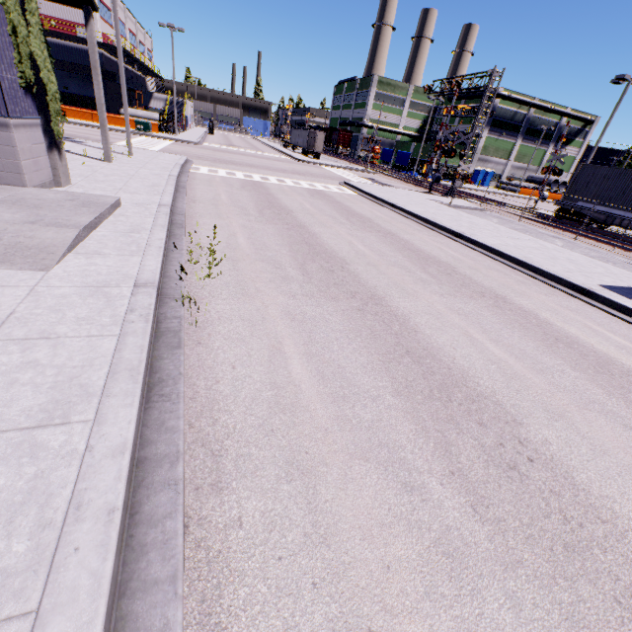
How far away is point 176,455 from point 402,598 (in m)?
2.14

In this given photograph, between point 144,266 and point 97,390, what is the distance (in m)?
3.15

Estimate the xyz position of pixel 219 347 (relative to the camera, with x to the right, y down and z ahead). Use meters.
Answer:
(-1.36, 0.44, 4.48)

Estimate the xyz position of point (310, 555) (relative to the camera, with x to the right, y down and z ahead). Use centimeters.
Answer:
(-4, 184, 243)

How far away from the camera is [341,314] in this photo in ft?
19.5

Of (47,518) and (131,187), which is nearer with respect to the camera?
(47,518)

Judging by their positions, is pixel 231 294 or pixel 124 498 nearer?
pixel 124 498

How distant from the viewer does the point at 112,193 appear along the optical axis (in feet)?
32.1

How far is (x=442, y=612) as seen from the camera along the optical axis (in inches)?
89.0

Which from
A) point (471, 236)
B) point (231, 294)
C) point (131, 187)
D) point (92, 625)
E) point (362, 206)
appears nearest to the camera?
point (92, 625)

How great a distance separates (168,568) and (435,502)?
90.4 inches

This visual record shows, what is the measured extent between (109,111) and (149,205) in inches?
1755

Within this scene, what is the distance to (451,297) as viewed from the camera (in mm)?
7625

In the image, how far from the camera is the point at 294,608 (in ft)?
7.04

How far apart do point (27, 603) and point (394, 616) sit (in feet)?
7.40

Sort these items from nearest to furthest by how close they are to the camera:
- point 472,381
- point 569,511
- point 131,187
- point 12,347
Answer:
point 569,511 → point 12,347 → point 472,381 → point 131,187

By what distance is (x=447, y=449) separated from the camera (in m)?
3.55

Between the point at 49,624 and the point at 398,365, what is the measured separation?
4203mm

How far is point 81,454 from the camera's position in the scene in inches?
100

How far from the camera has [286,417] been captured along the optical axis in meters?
3.58

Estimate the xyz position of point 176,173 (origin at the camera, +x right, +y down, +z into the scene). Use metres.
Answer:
(-6.51, -6.65, 14.73)

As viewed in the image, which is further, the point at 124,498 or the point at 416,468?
the point at 416,468

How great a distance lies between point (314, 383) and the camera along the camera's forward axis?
4141 millimetres
